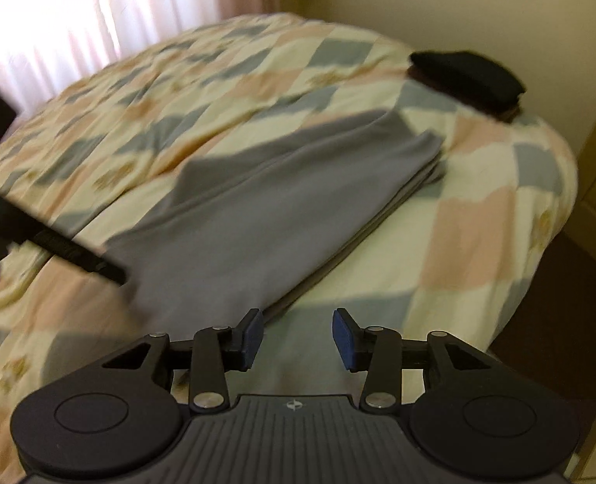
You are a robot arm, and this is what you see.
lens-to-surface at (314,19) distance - 1815 millimeters.
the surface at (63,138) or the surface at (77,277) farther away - The surface at (63,138).
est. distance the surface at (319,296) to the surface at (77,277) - 301 millimeters.
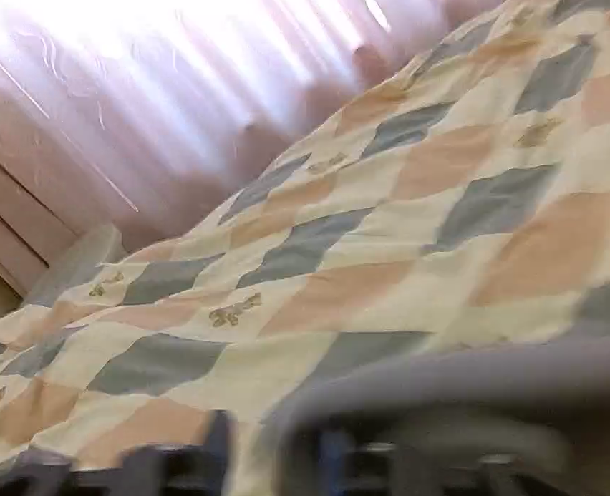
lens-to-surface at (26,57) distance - 1345 millimeters.
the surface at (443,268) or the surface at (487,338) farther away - The surface at (443,268).
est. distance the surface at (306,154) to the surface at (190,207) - 801 millimeters.
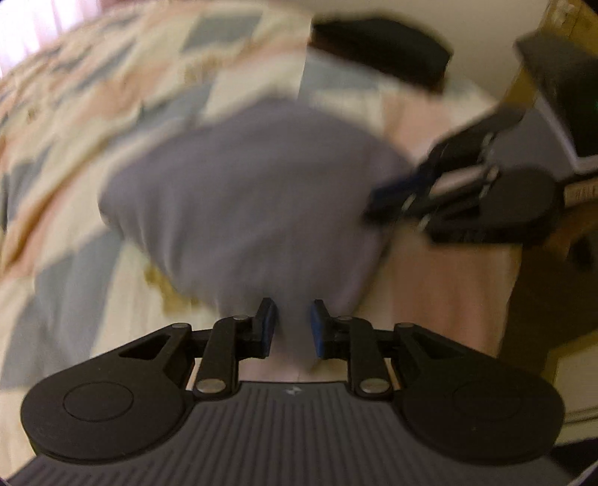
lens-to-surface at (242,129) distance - 226 millimeters.
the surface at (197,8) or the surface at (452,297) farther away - The surface at (197,8).
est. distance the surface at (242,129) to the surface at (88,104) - 311 millimeters.
